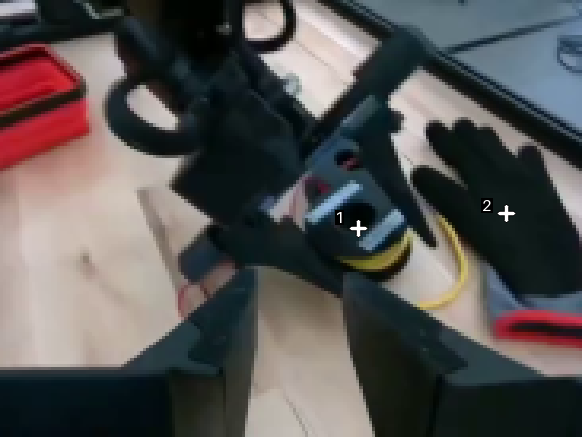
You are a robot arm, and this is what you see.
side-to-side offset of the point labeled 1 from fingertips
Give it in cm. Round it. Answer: 4 centimeters right
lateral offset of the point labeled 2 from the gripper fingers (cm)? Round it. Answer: 17 centimeters right
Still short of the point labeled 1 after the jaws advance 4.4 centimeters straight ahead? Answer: yep
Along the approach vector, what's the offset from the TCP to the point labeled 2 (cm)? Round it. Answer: around 18 centimeters
